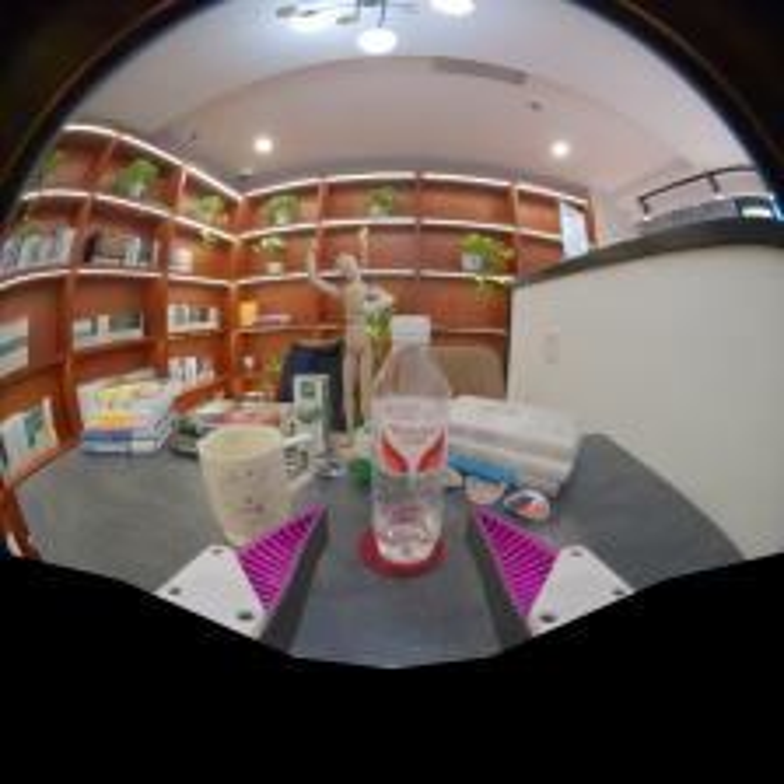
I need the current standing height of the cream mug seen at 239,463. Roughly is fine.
I'd say 113 mm.

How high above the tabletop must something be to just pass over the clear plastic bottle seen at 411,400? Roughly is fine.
Its top is 219 mm up.

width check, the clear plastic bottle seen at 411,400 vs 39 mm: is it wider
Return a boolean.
true

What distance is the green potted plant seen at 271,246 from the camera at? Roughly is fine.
About 2233 mm.

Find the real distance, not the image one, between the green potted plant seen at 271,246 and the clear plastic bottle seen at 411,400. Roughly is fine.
About 2581 mm, straight-line.

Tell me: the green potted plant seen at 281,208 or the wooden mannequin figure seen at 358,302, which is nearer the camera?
It looks like the wooden mannequin figure is nearer.

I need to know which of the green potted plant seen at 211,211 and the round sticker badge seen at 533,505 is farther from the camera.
The green potted plant is more distant.

